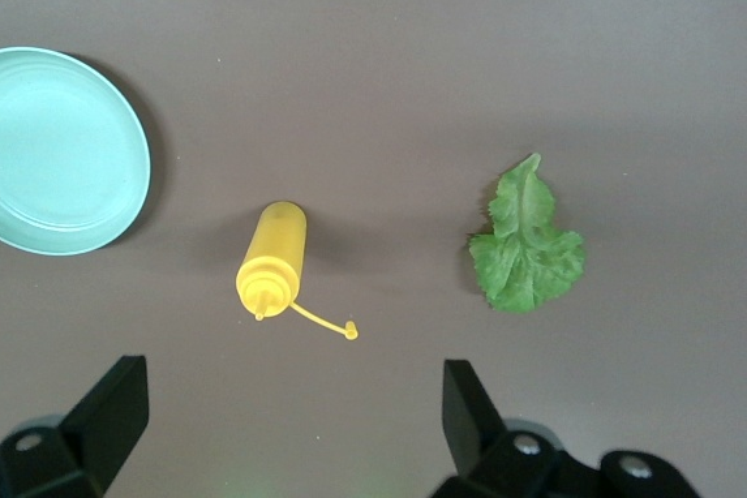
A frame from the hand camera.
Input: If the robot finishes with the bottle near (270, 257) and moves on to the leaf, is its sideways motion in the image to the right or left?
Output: Right.
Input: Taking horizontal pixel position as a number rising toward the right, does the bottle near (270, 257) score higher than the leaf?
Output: No.
